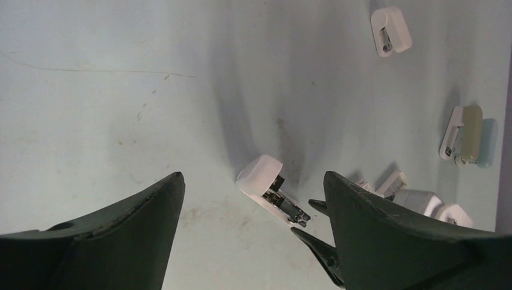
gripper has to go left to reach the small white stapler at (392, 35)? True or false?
false
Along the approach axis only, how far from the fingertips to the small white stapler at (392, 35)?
26 cm
